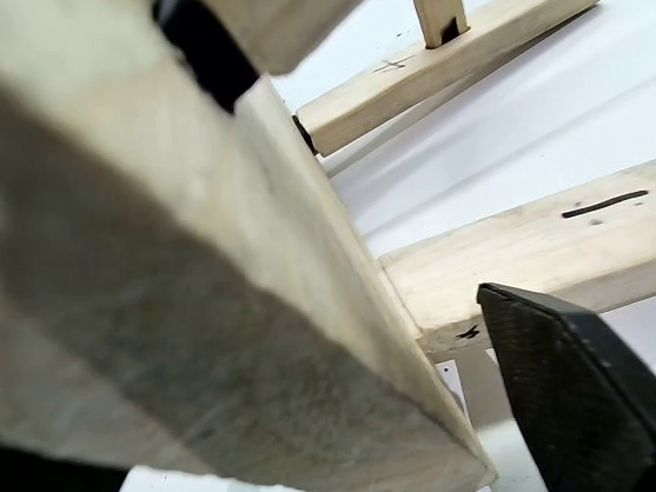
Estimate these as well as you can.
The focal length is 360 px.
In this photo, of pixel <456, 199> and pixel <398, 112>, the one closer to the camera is pixel <456, 199>.
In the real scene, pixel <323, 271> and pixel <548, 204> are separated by 4 inches, point to point.
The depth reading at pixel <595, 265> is 4 inches.
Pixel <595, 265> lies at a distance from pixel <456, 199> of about 3 inches.
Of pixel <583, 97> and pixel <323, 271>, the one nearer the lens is pixel <323, 271>.
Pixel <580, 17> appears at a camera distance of 9 inches.
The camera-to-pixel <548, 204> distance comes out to 5 inches.
